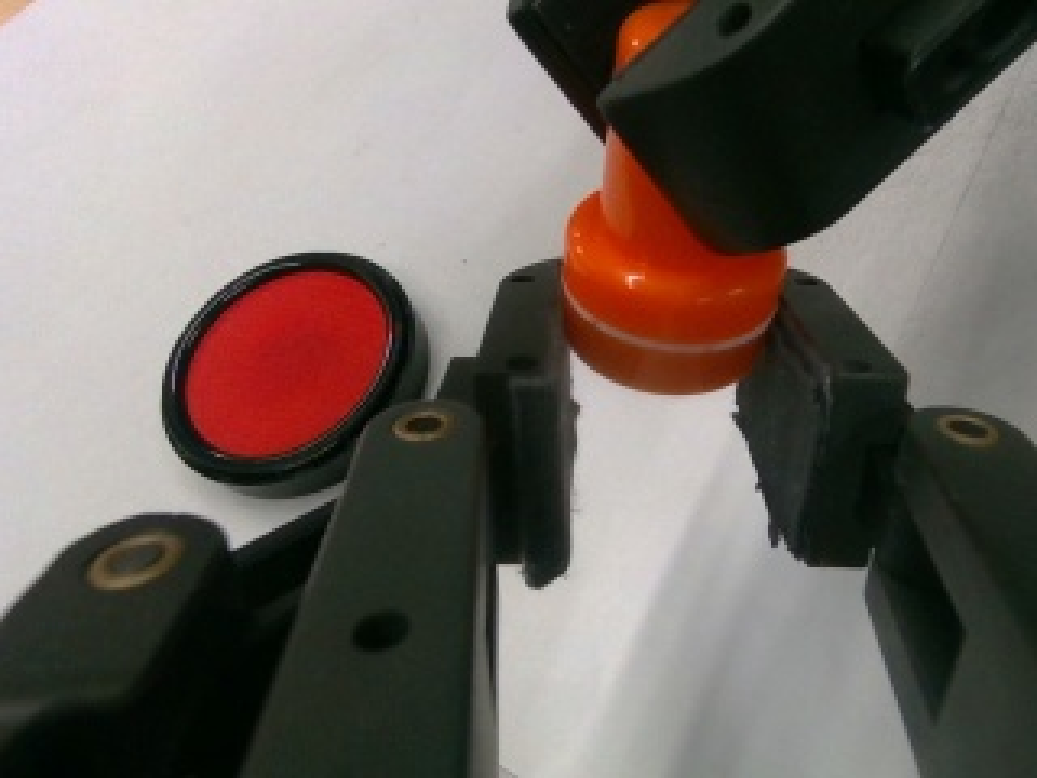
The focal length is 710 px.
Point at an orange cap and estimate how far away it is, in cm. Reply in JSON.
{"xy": [669, 303], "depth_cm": 7.5}
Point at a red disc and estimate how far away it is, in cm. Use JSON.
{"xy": [286, 364], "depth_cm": 18.1}
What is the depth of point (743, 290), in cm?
7.5
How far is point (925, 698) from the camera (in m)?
0.07
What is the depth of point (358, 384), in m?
0.17
